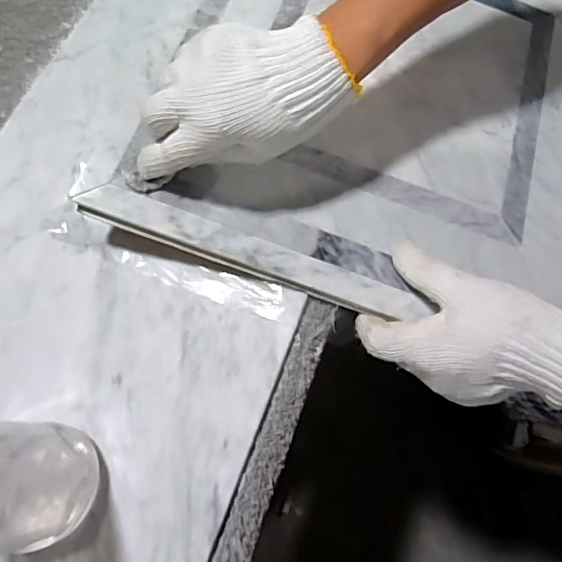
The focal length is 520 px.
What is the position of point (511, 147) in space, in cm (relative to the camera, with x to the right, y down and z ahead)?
(19.0, -11.1, 40.9)

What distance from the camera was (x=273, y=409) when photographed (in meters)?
0.367

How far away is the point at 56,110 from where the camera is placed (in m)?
0.444

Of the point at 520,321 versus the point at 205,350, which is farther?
the point at 205,350

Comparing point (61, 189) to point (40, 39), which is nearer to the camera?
point (61, 189)

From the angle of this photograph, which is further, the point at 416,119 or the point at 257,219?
the point at 416,119

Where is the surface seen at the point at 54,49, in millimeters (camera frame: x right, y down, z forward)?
(-221, -227, 477)

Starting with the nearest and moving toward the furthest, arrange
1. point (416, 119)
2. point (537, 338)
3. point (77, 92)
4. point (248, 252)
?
1. point (537, 338)
2. point (248, 252)
3. point (416, 119)
4. point (77, 92)

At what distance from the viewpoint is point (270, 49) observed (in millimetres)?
294

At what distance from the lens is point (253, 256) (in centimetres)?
36.3

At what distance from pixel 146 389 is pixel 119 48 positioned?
305 mm

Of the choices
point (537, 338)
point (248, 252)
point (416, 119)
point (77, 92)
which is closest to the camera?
point (537, 338)

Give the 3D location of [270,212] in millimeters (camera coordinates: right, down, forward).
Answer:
(-7, -51, 369)

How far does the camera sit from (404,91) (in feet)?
1.327

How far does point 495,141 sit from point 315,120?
0.187 meters

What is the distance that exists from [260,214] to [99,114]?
0.616ft

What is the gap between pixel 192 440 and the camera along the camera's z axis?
36.0cm

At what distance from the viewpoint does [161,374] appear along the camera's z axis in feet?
1.226

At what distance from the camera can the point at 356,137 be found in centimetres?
39.0

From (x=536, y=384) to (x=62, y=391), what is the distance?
1.001 feet

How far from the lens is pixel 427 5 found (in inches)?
11.60

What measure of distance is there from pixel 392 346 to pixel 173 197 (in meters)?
0.179

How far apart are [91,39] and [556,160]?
0.432 metres
